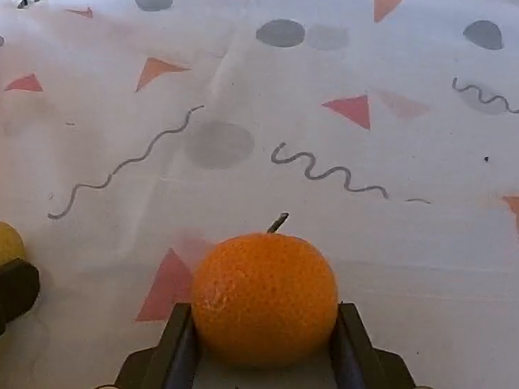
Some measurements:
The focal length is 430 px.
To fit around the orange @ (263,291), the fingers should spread 3.7 centimetres.
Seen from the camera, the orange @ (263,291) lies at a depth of 10.1 centimetres.
